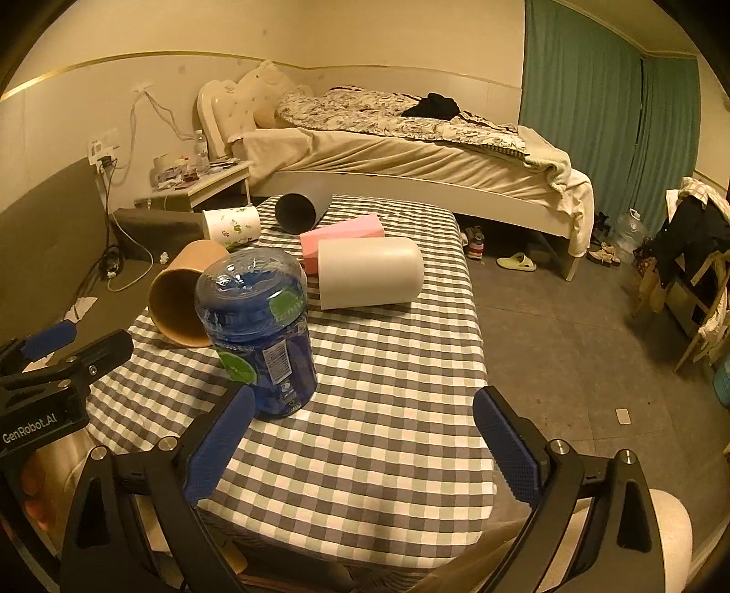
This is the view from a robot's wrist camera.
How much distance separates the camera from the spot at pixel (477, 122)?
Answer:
147.7 cm
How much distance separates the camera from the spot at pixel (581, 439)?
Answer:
62.1 cm
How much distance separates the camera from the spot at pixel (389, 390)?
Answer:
22.1 cm
